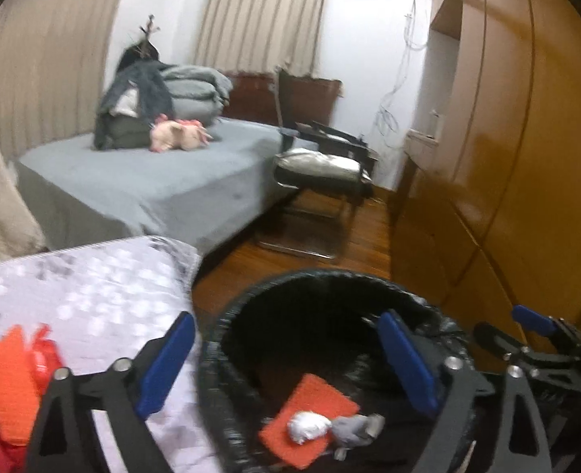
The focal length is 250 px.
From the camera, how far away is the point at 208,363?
204 millimetres

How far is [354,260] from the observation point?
1.36 meters

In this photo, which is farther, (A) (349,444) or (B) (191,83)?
(B) (191,83)

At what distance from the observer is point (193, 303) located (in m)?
0.89

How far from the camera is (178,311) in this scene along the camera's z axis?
27.6cm

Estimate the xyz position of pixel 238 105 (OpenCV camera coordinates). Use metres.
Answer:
(-0.549, -1.391, 2.315)

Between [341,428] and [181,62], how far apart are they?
343.4 centimetres

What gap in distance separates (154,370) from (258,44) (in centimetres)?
274.9

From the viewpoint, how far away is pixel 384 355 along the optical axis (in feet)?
1.17

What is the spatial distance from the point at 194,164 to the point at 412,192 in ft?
3.95

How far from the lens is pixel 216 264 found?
1120 millimetres

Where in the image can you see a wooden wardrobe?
(509,171)

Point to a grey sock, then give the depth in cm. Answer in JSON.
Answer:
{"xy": [354, 427], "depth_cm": 25.1}

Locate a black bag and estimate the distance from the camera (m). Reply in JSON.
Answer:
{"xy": [319, 288], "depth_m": 0.356}

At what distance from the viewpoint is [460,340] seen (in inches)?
9.96

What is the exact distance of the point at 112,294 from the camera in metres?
0.26

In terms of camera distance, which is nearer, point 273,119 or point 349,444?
point 349,444

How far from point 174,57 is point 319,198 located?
2.59 meters

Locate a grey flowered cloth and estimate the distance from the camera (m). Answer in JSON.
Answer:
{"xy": [98, 288], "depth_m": 0.262}

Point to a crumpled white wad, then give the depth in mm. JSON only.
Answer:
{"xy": [307, 427], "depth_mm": 254}

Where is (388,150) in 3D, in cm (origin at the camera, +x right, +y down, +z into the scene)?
(92.4, -81.1, 209.8)

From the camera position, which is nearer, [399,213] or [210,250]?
[210,250]
